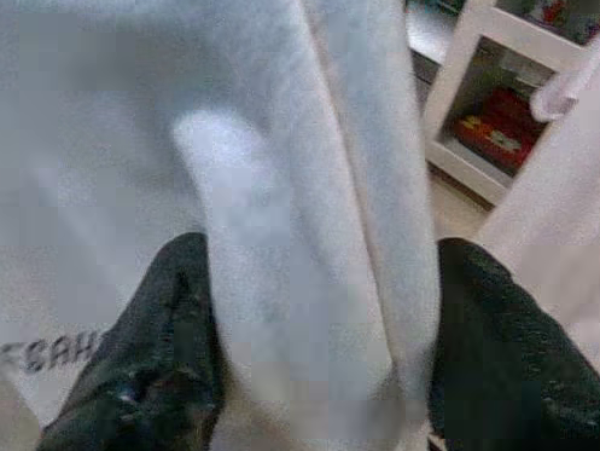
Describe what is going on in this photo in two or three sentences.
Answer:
A pale, soft-looking piece of fabric hangs in folds close to the camera, between the two dark fingers of a gripper. Another pale, slightly pinkish fabric is at the right. Behind them is part of a white shelving unit with some items inside.
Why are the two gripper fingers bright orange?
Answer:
They aren't orange; they're black.
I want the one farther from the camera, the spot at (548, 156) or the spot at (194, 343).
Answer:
spot at (548, 156)
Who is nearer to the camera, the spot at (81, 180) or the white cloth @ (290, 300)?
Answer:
white cloth @ (290, 300)
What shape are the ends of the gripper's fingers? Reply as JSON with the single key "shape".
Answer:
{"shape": "rounded"}
